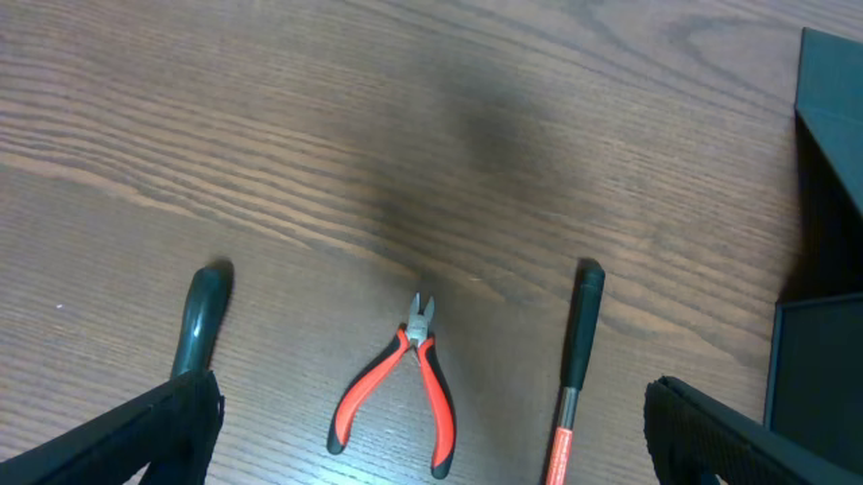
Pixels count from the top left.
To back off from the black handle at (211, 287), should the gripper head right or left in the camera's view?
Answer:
Right.
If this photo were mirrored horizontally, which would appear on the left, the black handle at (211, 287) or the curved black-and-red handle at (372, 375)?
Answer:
The curved black-and-red handle.
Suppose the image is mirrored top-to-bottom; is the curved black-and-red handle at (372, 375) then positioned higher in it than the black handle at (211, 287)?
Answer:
Yes.
